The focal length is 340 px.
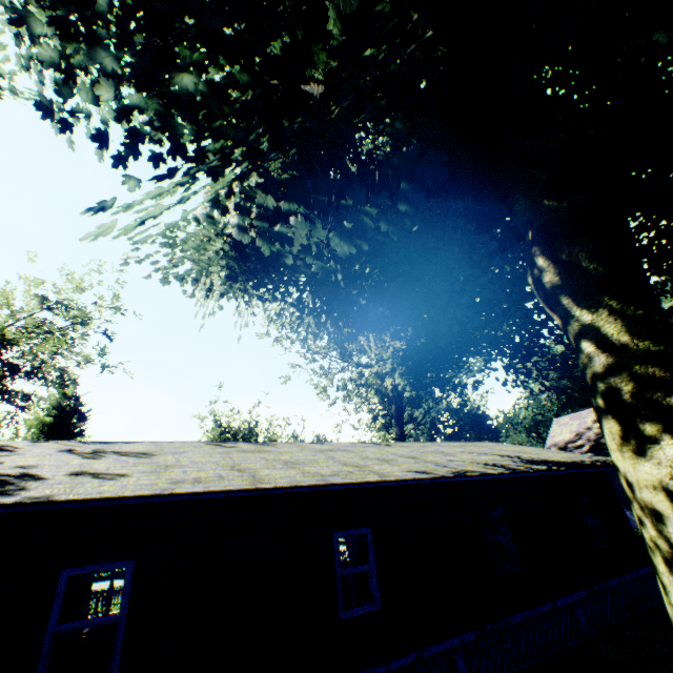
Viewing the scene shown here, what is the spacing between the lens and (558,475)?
12.6m

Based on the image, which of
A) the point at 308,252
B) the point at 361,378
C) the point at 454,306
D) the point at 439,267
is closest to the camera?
the point at 308,252

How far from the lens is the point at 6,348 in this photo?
17.5m

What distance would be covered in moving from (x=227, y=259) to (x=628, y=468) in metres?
9.30

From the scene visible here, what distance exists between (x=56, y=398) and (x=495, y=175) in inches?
1327

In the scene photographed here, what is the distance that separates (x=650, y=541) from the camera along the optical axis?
4457 mm

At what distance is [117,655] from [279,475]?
3.60 m

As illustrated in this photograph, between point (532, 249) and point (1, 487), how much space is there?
9725mm

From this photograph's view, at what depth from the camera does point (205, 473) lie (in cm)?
707

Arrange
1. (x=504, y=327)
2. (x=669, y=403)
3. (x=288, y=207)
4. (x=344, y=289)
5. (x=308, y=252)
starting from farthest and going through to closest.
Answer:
(x=504, y=327), (x=344, y=289), (x=288, y=207), (x=308, y=252), (x=669, y=403)

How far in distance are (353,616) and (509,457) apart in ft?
27.3

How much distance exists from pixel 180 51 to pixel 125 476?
6.76 meters

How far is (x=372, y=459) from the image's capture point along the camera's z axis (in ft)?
34.2

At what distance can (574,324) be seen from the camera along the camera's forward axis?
5.48 m

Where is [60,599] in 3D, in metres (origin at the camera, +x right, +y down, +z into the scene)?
(-4.37, 4.17, 5.32)

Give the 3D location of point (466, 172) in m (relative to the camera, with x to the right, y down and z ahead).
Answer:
(2.70, -3.40, 6.99)

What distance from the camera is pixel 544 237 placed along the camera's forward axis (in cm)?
600

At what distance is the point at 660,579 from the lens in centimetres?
433

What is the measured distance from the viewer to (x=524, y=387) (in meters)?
11.2

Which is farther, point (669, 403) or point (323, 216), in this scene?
point (323, 216)

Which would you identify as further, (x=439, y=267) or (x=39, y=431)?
(x=39, y=431)

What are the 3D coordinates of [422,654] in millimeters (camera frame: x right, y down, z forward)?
(1871, 6946, 7348)

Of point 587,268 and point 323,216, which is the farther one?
point 323,216
